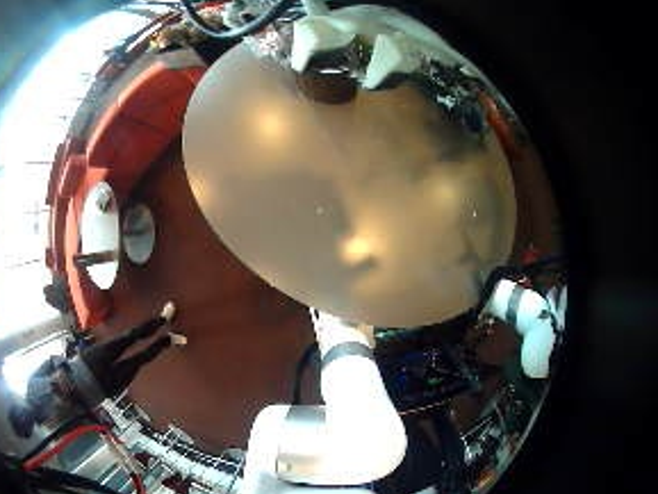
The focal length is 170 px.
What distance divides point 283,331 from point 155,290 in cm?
125.9

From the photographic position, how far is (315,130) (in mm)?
299

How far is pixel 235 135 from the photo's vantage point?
28.6 centimetres

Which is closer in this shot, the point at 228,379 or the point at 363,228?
the point at 363,228

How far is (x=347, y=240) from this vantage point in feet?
1.007

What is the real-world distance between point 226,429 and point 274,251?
8.191ft

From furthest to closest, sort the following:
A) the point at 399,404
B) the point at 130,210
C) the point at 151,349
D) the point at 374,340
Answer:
the point at 130,210
the point at 151,349
the point at 374,340
the point at 399,404

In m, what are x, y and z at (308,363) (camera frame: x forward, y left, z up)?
(1.032, 0.092, -0.807)

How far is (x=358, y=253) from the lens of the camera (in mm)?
309

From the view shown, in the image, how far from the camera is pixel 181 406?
0.972 meters

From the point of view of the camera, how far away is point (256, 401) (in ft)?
3.468

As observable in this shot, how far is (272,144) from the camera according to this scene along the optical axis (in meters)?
0.293

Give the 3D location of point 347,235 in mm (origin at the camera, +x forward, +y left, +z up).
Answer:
(307, -31, 20)

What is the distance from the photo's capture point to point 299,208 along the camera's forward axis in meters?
0.299

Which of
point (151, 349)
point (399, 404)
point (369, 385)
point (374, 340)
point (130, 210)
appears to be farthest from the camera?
point (130, 210)

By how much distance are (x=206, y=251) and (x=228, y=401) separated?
154.2cm

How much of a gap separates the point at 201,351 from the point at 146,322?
56.7 cm

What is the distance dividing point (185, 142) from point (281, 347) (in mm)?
1274

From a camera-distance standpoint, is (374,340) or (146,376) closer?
(374,340)

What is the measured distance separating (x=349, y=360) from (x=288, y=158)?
13.63 inches

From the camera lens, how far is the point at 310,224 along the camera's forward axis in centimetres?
30.2

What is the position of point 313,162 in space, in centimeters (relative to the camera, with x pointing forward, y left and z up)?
(30.0, 2.0, 15.0)
